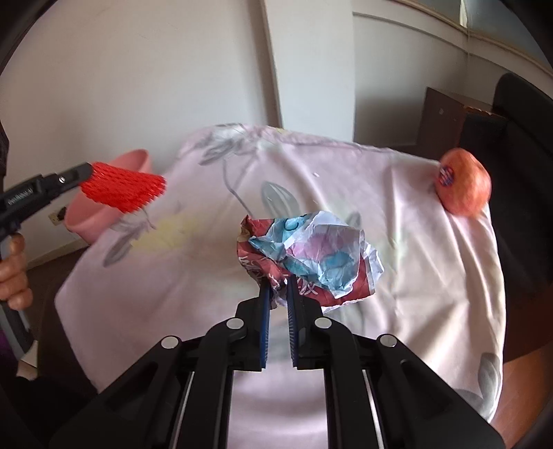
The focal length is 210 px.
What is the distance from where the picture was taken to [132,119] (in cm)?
60.0

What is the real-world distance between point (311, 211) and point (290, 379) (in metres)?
0.170

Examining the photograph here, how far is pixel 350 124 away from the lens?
70.9 centimetres

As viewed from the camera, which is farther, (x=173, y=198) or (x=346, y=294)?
(x=173, y=198)

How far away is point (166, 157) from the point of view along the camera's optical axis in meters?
0.765

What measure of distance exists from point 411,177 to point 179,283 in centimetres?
30.8

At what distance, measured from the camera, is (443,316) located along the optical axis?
13.3 centimetres

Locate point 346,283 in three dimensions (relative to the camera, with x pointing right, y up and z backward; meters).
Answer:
(0.042, -0.034, -0.121)

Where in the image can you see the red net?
(124, 190)

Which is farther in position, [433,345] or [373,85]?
[373,85]

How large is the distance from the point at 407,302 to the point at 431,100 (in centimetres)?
74.0

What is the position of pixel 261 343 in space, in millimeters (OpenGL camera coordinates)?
(-6, -45, -73)

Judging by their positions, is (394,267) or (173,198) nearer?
(394,267)

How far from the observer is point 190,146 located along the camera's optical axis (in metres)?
0.375

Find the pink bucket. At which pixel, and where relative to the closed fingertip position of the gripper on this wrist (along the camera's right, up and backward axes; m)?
(103, 214), offset (-0.263, 0.055, -0.111)

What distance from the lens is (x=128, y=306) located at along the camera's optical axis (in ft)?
0.569

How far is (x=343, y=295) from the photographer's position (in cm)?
12.4

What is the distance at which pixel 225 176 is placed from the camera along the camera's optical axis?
29.9 cm

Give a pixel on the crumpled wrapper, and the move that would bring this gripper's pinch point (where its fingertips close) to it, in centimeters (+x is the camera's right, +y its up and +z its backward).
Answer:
(311, 256), offset (2.0, 1.8, -0.2)

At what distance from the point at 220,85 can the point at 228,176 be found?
21.67 inches
